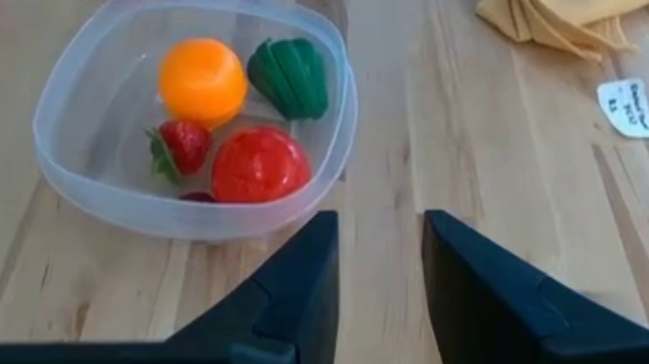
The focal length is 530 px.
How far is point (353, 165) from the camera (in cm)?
34.3
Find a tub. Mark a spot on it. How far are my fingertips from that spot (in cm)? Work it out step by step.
Where the fingertips would meet: pixel (386, 235), depth: about 10.9 cm
Tub: pixel (66, 92), depth: about 34.5 cm
Ahead = object depth - fingertip depth = 34.5 - 10.9 = 23.6 cm
Right of the fingertips: about -18.7 cm
Down from the fingertips: about -5.3 cm
Straight-line distance = sqrt(ahead^2 + right^2 + down^2) = sqrt(23.6^2 + (-18.7)^2 + (-5.3)^2) = 30.6 cm
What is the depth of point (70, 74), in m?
0.352
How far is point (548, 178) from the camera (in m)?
0.357
